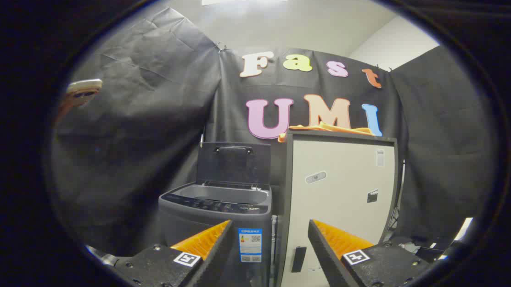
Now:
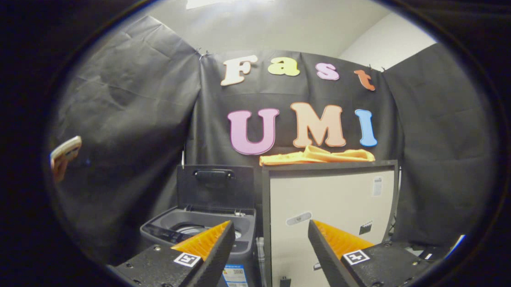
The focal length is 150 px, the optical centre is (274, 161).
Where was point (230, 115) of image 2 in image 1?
[248, 103]
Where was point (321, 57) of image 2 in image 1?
[331, 55]
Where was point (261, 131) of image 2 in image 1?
[277, 118]
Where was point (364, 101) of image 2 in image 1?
[370, 96]
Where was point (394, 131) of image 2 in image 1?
[398, 126]
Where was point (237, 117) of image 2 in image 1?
[255, 105]
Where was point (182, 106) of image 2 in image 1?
[205, 92]
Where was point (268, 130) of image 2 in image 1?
[283, 117]
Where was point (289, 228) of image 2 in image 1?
[308, 185]
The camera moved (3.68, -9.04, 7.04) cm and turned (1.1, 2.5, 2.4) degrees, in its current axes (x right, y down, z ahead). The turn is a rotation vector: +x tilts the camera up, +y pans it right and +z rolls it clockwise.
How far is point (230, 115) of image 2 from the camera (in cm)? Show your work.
Match in image 1: (248, 103)
Lens distortion: too large to triangulate
Depth by eye ≈ 79.9 cm
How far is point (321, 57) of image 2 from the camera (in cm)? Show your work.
Match in image 1: (331, 55)
Lens distortion: too large to triangulate
Depth by eye ≈ 91.1 cm
